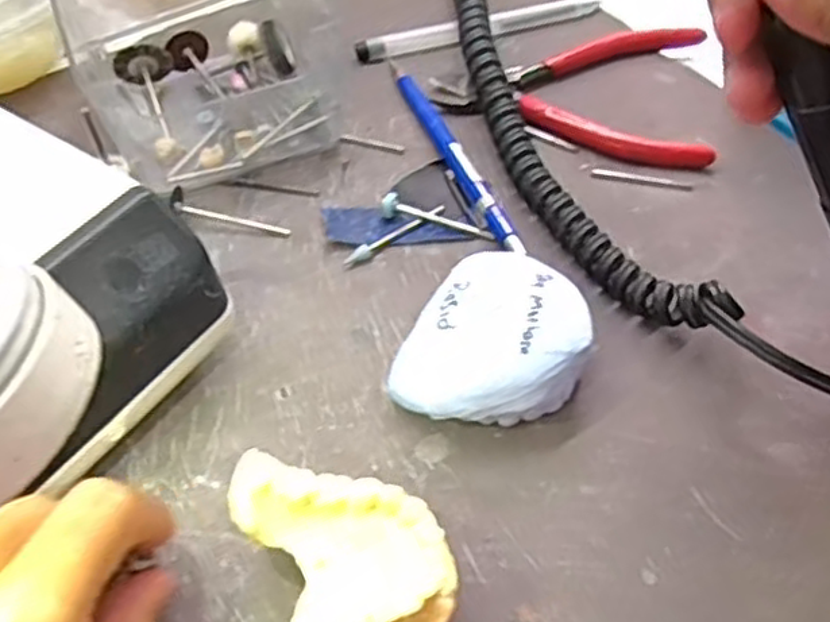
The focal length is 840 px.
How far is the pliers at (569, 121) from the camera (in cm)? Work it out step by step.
Opposite edges: (433, 80), (715, 158)
Real size across the view ≈ 12.9 cm
Apparent size = sqrt((715 - 433)^2 + (158 - 80)^2) = 293 px
Distance from the camera = focal length * real size / apparent size = 840 * 12.9 / 293 = 37.0 cm
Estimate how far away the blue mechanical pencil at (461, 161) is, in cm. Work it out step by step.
Opposite edges: (393, 65), (514, 252)
Real size across the view ≈ 9.4 cm
Apparent size = sqrt((514 - 393)^2 + (252 - 65)^2) = 223 px
Distance from the camera = focal length * real size / apparent size = 840 * 9.4 / 223 = 35.4 cm
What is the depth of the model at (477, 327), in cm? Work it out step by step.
Opposite edges: (400, 345), (593, 343)
Real size across the view ≈ 6.5 cm
Apparent size = sqrt((593 - 400)^2 + (345 - 343)^2) = 193 px
Distance from the camera = focal length * real size / apparent size = 840 * 6.5 / 193 = 28.3 cm
